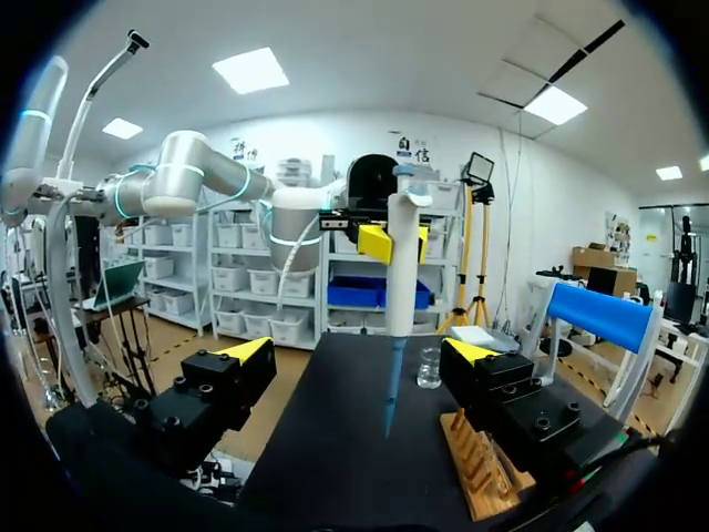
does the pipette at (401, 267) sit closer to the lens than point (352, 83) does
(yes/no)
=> yes
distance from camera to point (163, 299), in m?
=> Point (163, 299) sits about 2.161 m away.
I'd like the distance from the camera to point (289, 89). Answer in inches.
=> Around 74.2 in.
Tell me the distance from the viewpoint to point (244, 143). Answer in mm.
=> Estimated at 2421 mm.
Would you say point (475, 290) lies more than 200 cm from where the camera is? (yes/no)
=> yes
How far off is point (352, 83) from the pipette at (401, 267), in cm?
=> About 240.5 cm apart.
